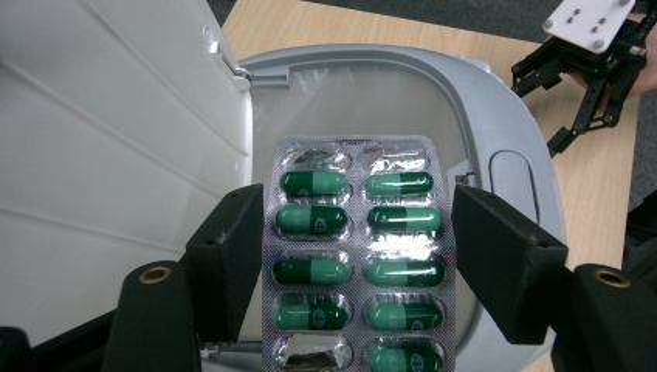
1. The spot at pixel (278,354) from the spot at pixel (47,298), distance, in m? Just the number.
0.064
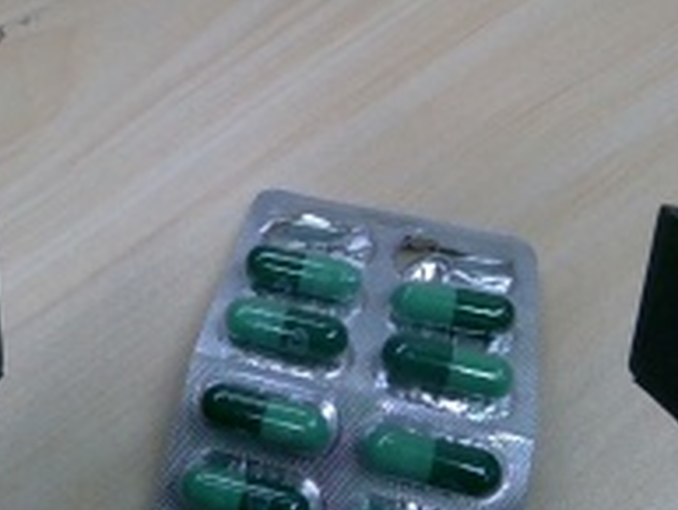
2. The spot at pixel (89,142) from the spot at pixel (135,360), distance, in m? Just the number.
0.053
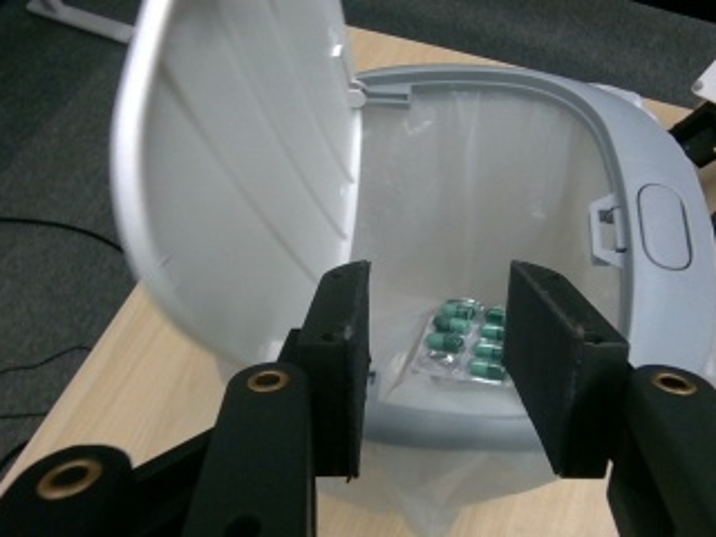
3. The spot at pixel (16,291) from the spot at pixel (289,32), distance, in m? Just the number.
1.465
